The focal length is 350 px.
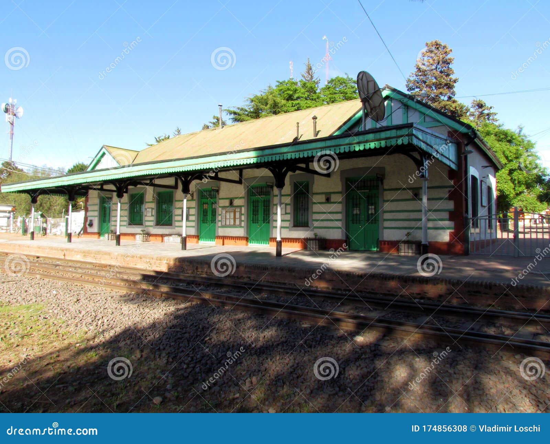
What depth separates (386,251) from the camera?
1201 centimetres

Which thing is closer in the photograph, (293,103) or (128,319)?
(128,319)

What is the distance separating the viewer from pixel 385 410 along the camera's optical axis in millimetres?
3037

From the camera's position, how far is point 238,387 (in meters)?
3.48

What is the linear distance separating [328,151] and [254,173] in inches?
238

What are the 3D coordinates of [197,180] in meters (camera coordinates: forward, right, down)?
(16.77, -3.70, -1.99)

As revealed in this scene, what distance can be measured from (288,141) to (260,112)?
2060 centimetres

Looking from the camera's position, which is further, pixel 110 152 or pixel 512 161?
pixel 512 161

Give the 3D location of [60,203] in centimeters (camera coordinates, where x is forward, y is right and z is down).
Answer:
(4684, -2864, -250)

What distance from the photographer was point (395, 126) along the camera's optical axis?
8.44m

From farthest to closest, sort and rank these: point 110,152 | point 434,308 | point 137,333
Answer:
1. point 110,152
2. point 434,308
3. point 137,333

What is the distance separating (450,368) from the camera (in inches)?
147

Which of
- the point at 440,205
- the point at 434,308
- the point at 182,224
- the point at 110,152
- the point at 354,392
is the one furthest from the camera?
the point at 110,152

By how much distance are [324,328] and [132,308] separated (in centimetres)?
345

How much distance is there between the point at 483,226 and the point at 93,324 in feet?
45.9

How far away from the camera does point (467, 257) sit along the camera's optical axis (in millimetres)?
10203

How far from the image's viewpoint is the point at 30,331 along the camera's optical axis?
5137mm

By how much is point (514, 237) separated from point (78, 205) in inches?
1987

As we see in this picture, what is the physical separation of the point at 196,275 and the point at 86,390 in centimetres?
662

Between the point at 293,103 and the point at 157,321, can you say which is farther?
the point at 293,103

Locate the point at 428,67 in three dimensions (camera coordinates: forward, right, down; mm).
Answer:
(39031, 17025, -17178)

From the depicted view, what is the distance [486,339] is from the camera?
4.30m

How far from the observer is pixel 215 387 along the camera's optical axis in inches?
137
